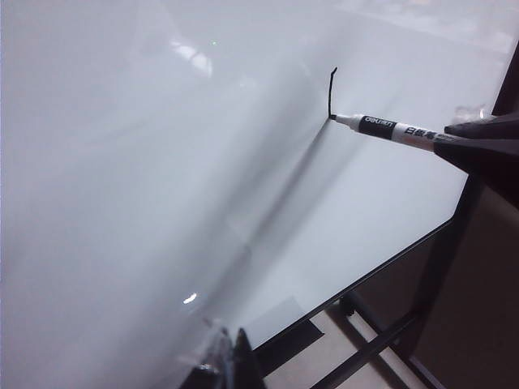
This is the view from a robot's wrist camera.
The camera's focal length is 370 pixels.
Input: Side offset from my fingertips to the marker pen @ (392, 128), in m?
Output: right: 0.104
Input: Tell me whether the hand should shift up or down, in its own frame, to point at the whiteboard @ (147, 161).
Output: down
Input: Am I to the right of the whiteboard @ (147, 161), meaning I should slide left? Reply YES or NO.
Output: YES
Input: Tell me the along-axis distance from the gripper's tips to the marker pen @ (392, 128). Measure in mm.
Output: 211
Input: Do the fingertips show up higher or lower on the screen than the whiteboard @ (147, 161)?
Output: lower
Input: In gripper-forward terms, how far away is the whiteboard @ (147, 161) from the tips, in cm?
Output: 16.1
